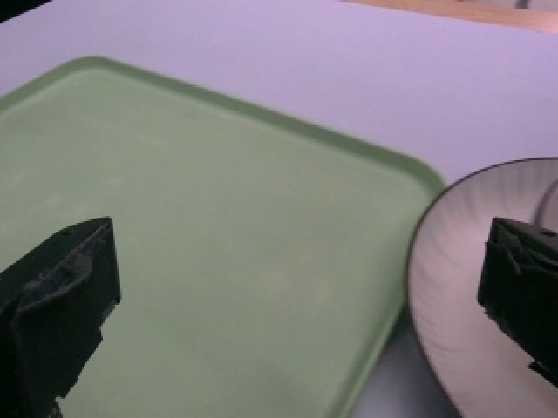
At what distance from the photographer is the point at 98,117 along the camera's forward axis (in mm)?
317

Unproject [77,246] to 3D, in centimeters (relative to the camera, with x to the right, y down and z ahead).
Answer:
(-4.0, 0.7, 7.3)

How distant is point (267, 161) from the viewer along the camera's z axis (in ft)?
0.873

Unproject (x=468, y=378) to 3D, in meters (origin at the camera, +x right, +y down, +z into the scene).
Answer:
(0.077, 0.069, 0.156)

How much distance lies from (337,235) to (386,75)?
18.4 cm

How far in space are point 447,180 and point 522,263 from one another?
0.595 ft

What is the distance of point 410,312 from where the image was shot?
157 mm

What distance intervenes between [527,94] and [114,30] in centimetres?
43.2

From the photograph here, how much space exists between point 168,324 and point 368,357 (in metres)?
0.099

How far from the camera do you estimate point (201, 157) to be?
0.274 m

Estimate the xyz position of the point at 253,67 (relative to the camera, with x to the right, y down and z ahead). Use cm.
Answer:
(-2.4, -13.5, 36.0)

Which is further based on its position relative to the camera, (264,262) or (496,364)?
(264,262)

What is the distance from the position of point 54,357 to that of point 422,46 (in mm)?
391

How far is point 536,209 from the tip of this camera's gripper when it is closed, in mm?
91

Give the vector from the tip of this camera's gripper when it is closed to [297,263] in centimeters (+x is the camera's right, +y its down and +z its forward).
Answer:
(0.5, 2.4, 9.7)

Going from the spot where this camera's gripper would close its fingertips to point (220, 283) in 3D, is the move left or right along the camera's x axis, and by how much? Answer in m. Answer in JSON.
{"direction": "left", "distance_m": 0.036}

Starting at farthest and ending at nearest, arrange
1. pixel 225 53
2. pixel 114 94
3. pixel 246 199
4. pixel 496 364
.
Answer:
pixel 225 53, pixel 114 94, pixel 246 199, pixel 496 364

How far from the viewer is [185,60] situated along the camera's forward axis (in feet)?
1.245

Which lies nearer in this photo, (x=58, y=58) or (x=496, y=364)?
(x=496, y=364)

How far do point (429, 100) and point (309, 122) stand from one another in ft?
0.346

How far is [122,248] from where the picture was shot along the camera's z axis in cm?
22.4

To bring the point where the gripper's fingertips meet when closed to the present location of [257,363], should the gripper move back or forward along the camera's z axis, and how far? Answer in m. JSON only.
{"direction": "forward", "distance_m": 0.063}

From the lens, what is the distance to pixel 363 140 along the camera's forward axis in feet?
0.849

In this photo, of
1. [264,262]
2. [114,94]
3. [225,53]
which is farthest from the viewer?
[225,53]

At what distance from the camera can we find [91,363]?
180 mm

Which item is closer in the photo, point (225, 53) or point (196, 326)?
point (196, 326)

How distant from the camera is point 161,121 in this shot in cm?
30.7
